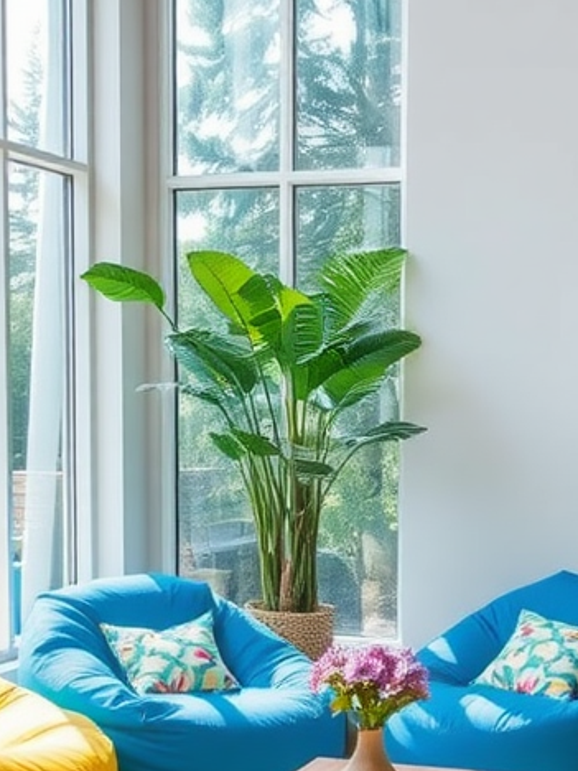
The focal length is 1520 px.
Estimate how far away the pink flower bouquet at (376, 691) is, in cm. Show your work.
Opposite edges: (309, 682), (428, 682)
Real span ≈ 28.2 cm
Span in pixels = 428 − 309 = 119 px
Distance = focal length × real span ÷ span in pixels = 1520 × 28.2 ÷ 119 = 360.2 cm
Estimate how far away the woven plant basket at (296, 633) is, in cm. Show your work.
Opposite edges: (244, 605), (331, 607)
Real span ≈ 35.5 cm
Span in pixels = √((331 − 244)² + (607 − 605)²) = 87 px
Distance = focal length × real span ÷ span in pixels = 1520 × 35.5 ÷ 87 = 620.2 cm
